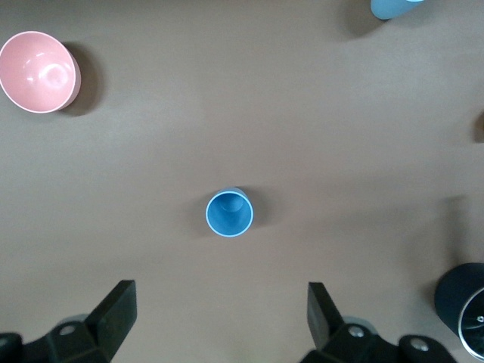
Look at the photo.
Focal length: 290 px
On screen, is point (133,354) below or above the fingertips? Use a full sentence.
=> Point (133,354) appears below the fingertips in the image.
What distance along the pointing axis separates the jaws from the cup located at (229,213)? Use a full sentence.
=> Moving straight along its axis, the tool tip reaches the level of the cup located at (229,213) after 0.414 metres.
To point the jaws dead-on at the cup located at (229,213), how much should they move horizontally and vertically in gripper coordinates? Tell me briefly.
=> Move 0.014 metres left and 0.050 metres down.
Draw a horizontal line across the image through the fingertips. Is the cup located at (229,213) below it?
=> No.
